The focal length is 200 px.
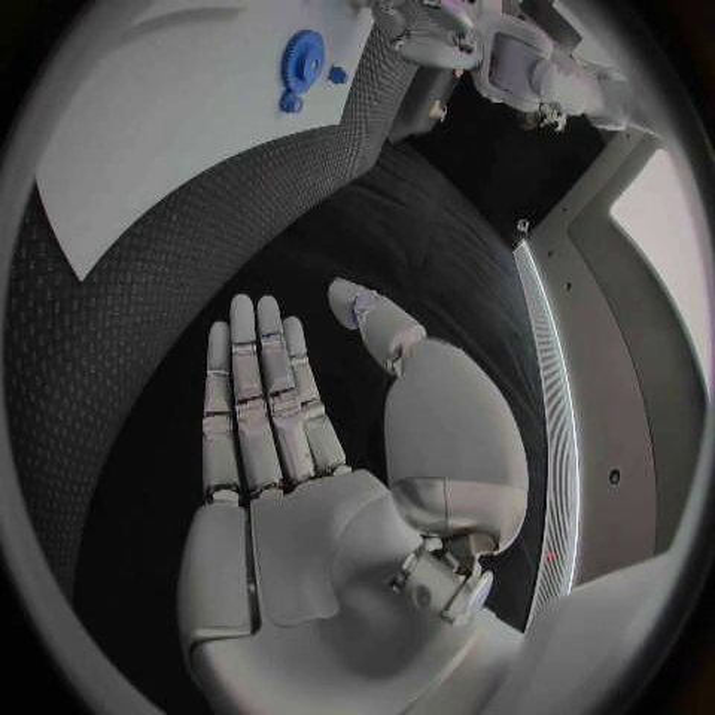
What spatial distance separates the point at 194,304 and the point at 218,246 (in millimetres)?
65

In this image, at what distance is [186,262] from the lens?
6.32 inches

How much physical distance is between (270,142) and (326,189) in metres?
0.236

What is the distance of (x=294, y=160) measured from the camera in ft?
0.754

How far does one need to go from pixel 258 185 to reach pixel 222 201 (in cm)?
5.7

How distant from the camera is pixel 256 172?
0.602 ft

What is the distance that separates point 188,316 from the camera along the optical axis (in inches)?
7.83

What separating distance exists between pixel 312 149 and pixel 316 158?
2.6cm

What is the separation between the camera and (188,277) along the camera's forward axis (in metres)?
0.173

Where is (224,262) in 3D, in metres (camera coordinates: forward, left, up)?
(0.222, 0.169, 0.100)

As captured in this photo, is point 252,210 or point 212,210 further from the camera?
point 252,210

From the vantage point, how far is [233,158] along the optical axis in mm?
142

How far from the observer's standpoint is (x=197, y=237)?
0.519 feet

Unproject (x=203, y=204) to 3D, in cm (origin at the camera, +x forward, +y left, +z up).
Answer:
(14.3, 14.7, 12.1)

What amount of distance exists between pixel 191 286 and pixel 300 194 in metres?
0.223

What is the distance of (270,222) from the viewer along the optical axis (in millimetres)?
272

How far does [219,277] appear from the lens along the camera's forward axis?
22.7cm

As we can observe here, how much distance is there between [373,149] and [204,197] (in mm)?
511

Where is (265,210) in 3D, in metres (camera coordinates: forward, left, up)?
(0.245, 0.125, 0.170)
